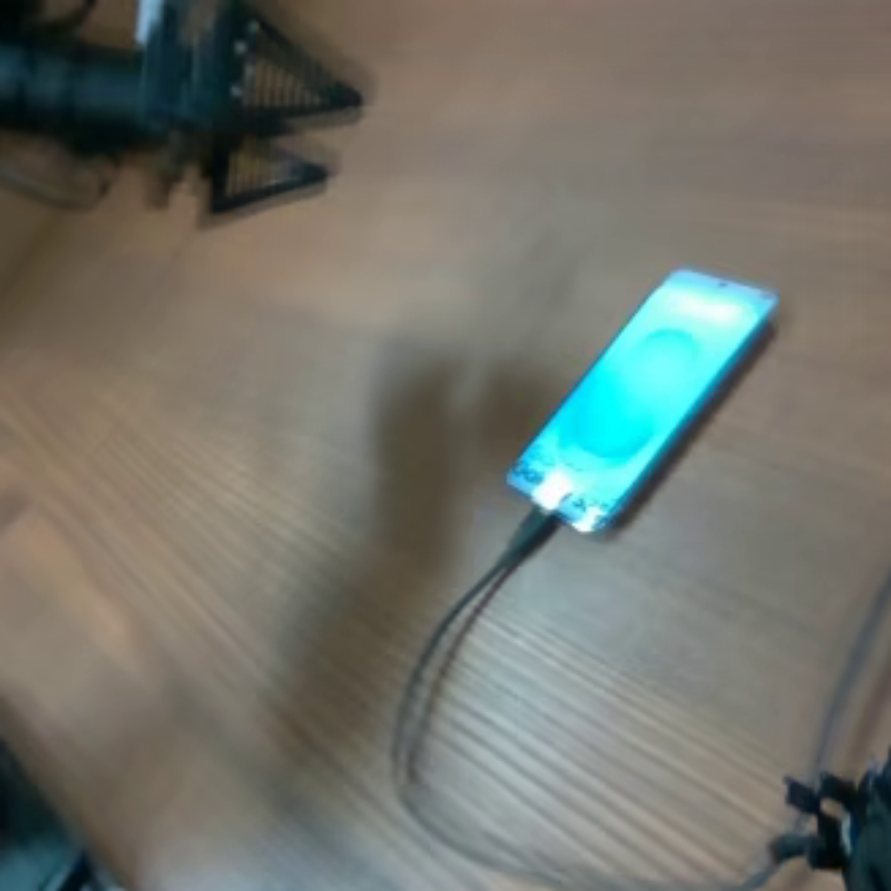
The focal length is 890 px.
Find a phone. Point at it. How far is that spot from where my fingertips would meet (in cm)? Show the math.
Where the fingertips would meet: pixel (419, 812), depth ≈ 9.5 cm
Phone: pixel (677, 355), depth ≈ 45.5 cm
Ahead = object depth - fingertip depth = 45.5 - 9.5 = 36.0 cm
Right of the fingertips ≈ 13.2 cm
Down from the fingertips ≈ -10.3 cm
Straight-line distance = √(ahead² + right² + down²) = √(36.0² + 13.2² + (-10.3)²) = 39.7 cm
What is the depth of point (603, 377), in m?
0.471
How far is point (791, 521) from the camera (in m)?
0.389
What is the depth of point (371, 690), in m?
0.448
